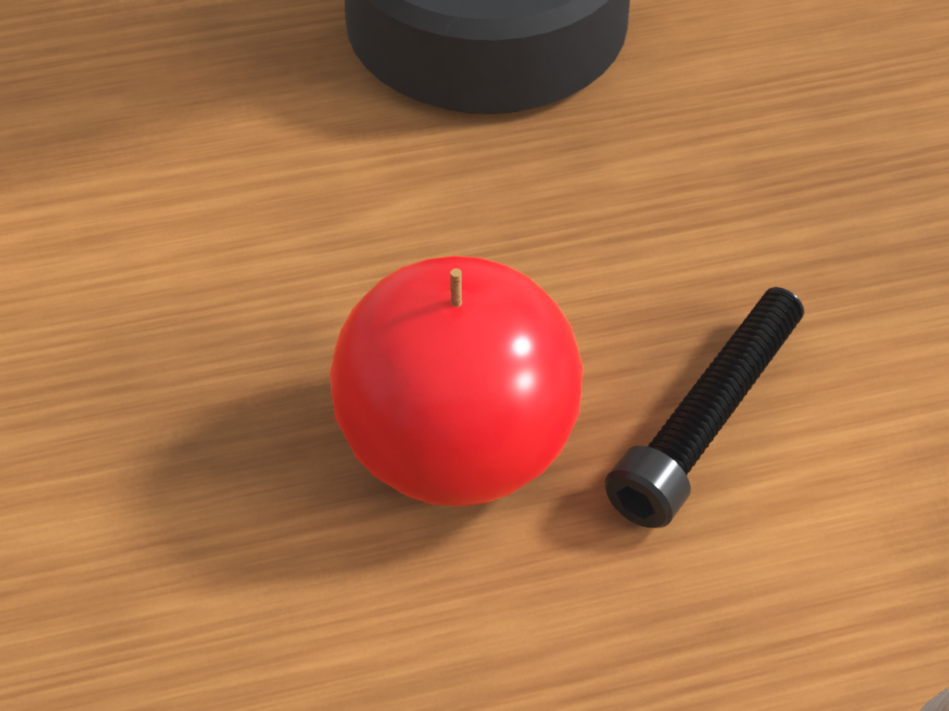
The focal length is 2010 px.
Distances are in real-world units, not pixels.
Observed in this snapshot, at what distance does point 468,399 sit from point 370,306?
3.5 cm

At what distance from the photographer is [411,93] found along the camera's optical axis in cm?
57.3

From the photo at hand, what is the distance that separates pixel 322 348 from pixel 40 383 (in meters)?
0.072

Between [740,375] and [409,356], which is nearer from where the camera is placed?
[409,356]

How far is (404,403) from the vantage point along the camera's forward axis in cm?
44.8

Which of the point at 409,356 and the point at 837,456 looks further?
the point at 837,456

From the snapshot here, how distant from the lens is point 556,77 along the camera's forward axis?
1.857ft

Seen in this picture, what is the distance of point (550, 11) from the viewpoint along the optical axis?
21.71 inches

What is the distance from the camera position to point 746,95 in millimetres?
581

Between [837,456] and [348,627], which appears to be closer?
[348,627]

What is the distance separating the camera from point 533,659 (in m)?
0.457

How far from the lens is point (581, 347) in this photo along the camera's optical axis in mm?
518

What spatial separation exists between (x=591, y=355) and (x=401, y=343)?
0.081m

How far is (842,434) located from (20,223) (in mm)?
227

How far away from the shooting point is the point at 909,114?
1.890ft

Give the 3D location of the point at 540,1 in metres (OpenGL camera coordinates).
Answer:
(0.018, 0.098, -0.554)

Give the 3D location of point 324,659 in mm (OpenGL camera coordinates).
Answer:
(-34, -69, -457)
